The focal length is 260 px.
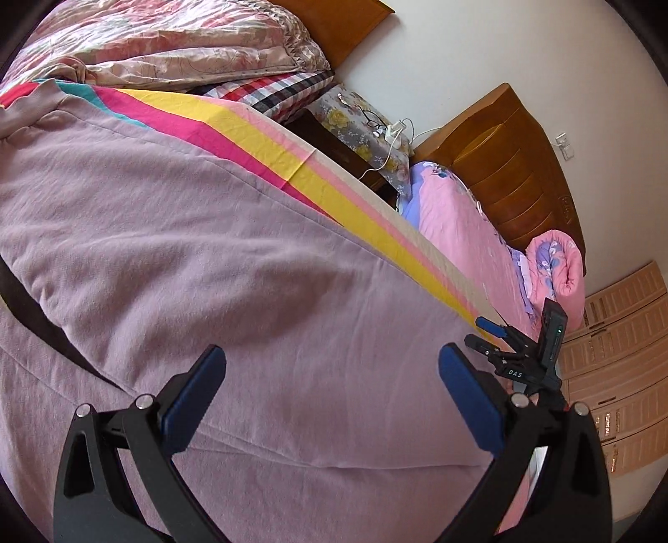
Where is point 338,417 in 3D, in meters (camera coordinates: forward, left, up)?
(0.194, -0.003, -0.119)

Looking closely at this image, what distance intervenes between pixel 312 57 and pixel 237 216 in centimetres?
107.6

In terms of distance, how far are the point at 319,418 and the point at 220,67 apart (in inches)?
32.62

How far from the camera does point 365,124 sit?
964 mm

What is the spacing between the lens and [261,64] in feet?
2.08

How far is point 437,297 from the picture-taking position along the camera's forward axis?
35.7 cm

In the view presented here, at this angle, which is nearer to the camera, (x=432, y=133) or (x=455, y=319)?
(x=455, y=319)

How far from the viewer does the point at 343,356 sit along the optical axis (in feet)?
0.75

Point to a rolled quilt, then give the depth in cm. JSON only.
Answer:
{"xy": [555, 272], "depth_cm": 105.6}

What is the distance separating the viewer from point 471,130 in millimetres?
1009

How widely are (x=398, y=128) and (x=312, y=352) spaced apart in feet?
3.76

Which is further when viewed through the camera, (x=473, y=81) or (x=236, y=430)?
(x=473, y=81)

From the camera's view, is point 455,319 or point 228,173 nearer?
point 228,173

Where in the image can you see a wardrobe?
(618,376)

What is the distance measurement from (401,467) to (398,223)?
316mm

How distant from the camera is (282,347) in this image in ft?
0.65

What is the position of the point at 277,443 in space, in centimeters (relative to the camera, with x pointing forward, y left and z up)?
(16.2, 4.3, -12.6)

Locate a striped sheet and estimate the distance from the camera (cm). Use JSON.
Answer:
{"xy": [334, 184], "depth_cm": 30.9}

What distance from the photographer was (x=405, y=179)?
1022 mm

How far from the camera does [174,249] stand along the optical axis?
170 mm
